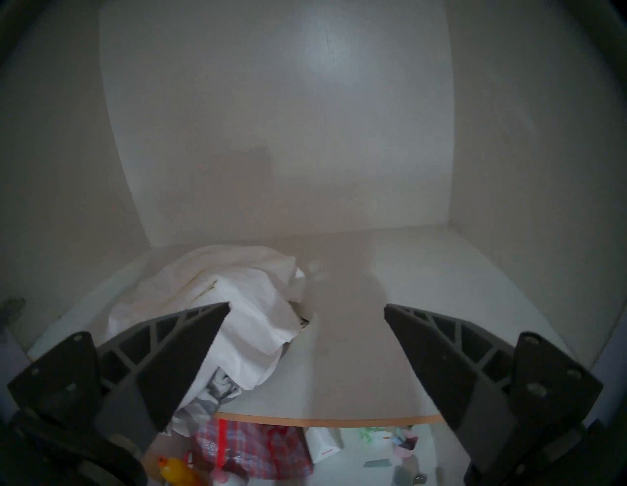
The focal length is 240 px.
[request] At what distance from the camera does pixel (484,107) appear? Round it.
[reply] Approx. 41 centimetres
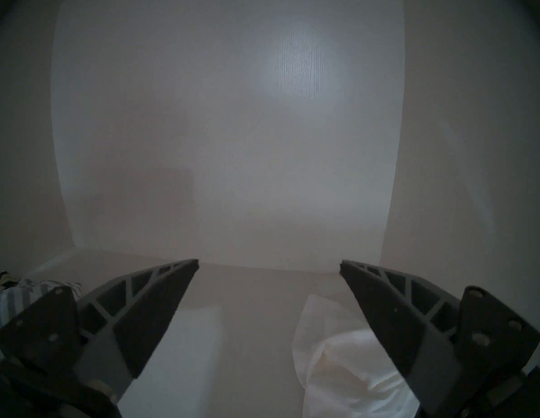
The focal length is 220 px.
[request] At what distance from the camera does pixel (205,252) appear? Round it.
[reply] Approx. 59 centimetres
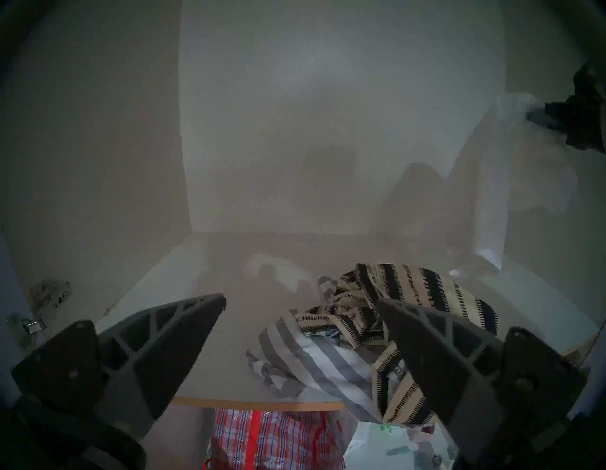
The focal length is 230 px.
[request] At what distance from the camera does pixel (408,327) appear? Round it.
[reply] Approx. 8 centimetres
